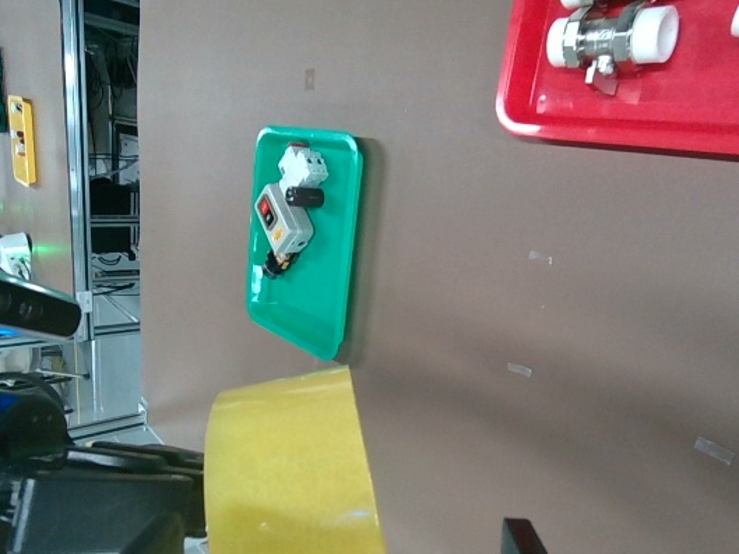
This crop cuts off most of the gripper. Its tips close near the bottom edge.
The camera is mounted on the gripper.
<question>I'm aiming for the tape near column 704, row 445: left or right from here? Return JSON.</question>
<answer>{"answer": "right"}</answer>
